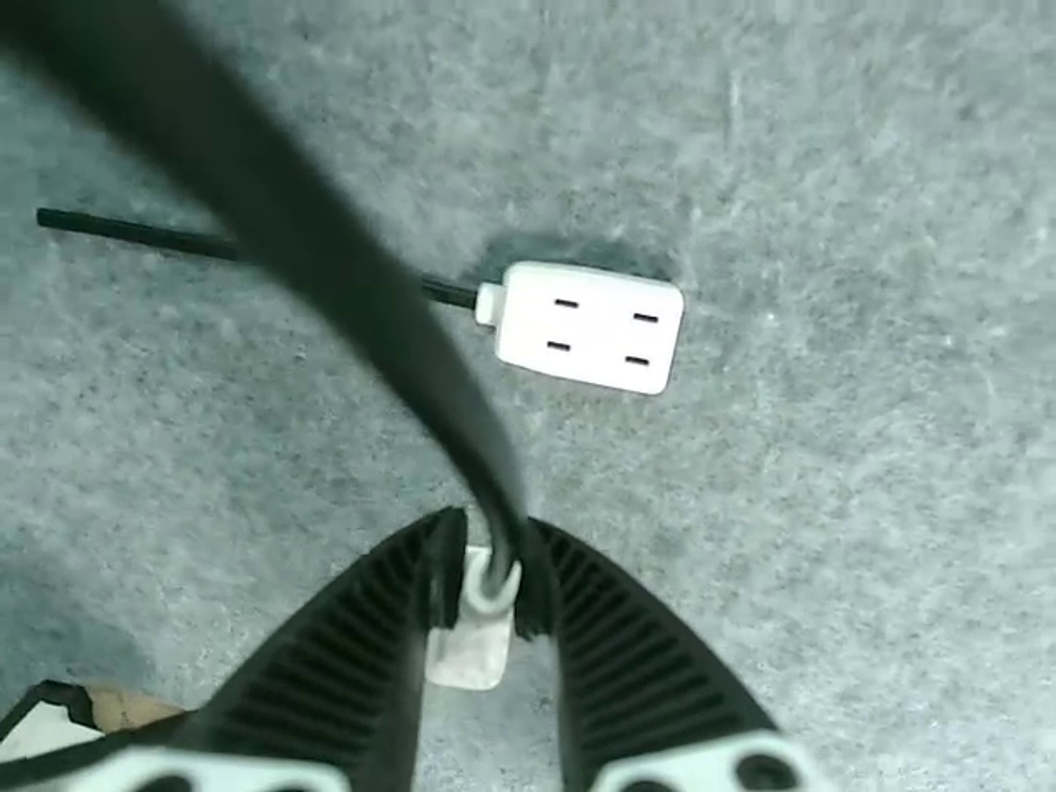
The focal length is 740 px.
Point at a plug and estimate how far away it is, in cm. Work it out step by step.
Pixel: (570, 322)
Endpoints: (476, 302), (675, 342)
Apparent span = sqrt((675 - 476)^2 + (342 - 302)^2) = 203 px
True span ≈ 5.7 cm
Distance from the camera = focal length * true span / apparent span = 740 * 5.7 / 203 = 20.8 cm
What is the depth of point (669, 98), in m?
0.199
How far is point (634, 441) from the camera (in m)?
0.226
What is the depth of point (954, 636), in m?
0.245
